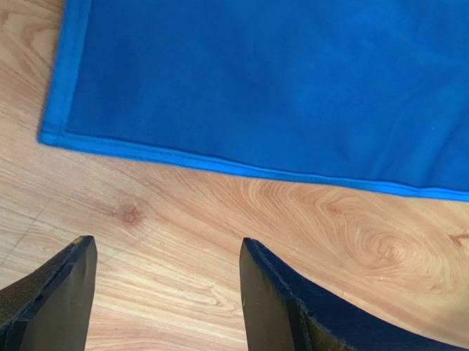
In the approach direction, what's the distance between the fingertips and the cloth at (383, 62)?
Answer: The axial distance from the jaws to the cloth at (383, 62) is 0.112 m.
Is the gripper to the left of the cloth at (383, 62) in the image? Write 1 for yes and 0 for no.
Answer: 1
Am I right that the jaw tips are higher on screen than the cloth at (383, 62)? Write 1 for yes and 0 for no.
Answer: 0.
